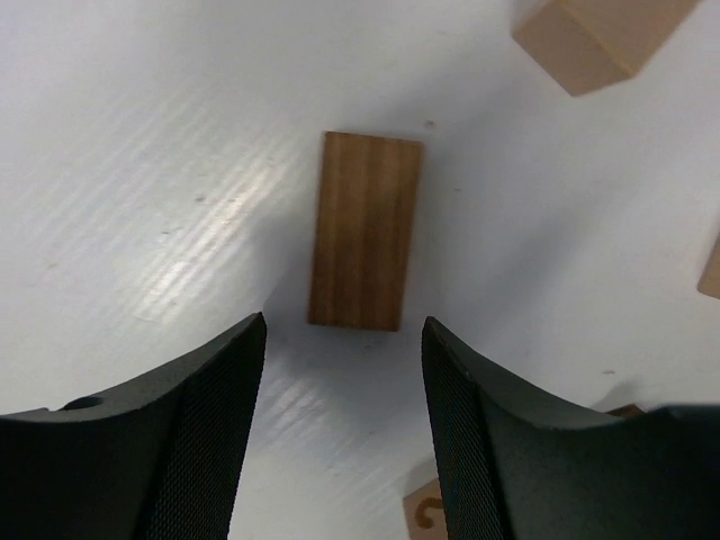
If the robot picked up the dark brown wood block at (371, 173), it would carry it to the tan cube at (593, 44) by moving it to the right in the frame.
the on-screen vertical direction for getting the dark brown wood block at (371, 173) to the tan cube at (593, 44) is up
